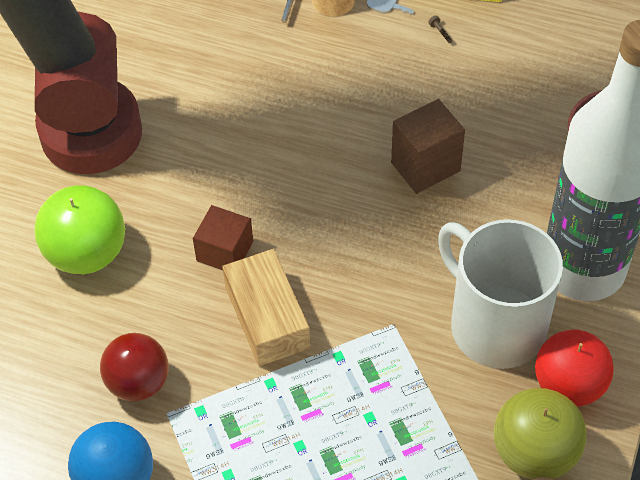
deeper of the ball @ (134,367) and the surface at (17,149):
the surface at (17,149)
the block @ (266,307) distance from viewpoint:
116 centimeters
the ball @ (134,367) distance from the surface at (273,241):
20 centimeters
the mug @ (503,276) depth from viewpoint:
119 centimeters
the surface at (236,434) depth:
113 centimeters
